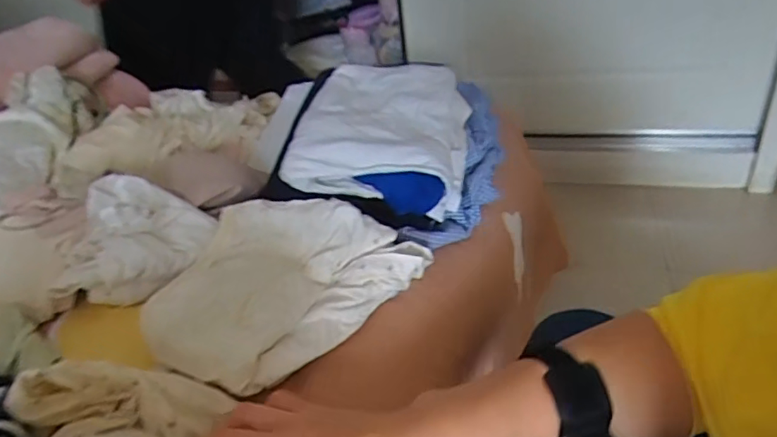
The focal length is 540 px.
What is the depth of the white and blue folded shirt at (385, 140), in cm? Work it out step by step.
Edges: (285, 150), (467, 149)
Actual size ≈ 20.7 cm
Size in pixels = sqrt((467 - 285)^2 + (150 - 149)^2) = 182 px
Depth = focal length * actual size / size in pixels = 540 * 20.7 / 182 = 61.4 cm
